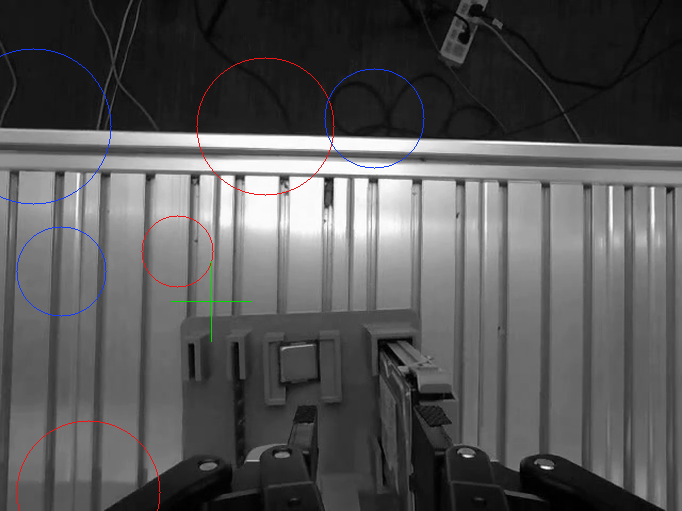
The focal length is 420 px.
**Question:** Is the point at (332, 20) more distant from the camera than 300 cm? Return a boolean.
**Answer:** false

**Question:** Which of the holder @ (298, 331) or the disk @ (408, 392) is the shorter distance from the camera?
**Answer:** the disk

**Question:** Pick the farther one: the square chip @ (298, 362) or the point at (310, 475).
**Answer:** the square chip @ (298, 362)

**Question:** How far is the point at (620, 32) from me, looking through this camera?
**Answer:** 126.8 cm

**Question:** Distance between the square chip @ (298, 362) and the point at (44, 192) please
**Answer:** 27.1 cm

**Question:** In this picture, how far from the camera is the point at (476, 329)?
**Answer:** 38.1 cm

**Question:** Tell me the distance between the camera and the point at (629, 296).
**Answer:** 38.7 cm

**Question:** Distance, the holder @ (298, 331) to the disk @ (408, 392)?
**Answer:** 15.9 cm

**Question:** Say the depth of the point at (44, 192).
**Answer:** 37.1 cm

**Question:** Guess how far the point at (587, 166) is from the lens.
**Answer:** 39.1 cm

